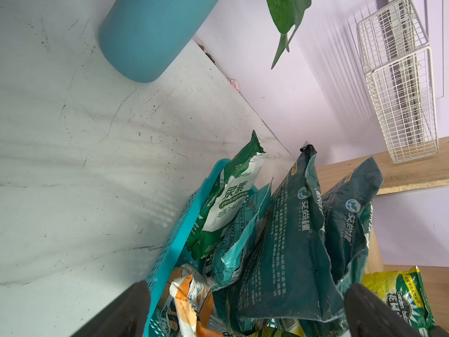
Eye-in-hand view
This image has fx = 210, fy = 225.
1. Do you know how wide the green fertilizer bag at (238, 177) is? I need it in millimeters. Return JSON.
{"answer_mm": 51}
2. Compute the real length of the green fertilizer bag at (238, 177). I need it in millimeters. Return JSON.
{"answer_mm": 217}
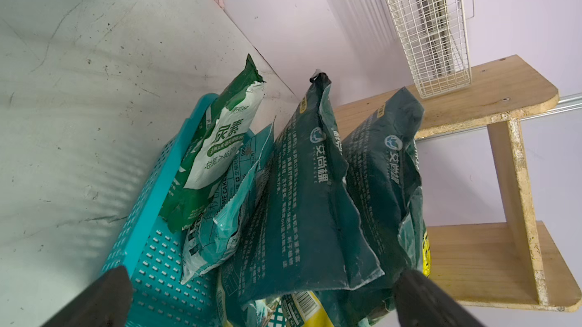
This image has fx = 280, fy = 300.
3. Do you know how wide the bag at (222, 128) is? I need it in millimeters. Return JSON.
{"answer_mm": 51}
4. Compute the real length of the bag at (222, 128). I need it in millimeters. Return JSON.
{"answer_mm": 202}
